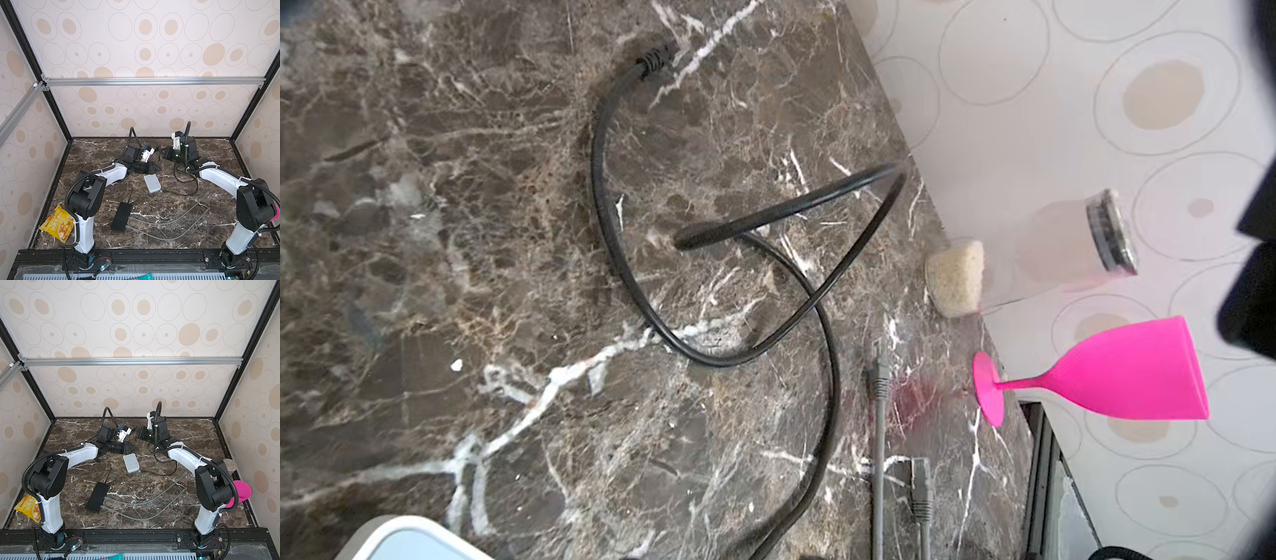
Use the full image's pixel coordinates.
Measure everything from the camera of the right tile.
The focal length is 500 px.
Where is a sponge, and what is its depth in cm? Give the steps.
Pixel: (956, 274)
Opposite edges: (954, 240), (954, 317)
Size in the image = 317 - 240 = 77 px
True size ≈ 6.9 cm
Depth = focal length × true size / size in the image = 500 × 6.9 / 77 = 44.8 cm
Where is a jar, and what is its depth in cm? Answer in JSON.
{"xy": [1096, 237], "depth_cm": 39.5}
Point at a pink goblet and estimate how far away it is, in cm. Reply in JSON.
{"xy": [1110, 372], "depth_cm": 43.7}
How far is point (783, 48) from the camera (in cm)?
40.0
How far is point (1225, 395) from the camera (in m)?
0.55
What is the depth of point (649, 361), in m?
0.23
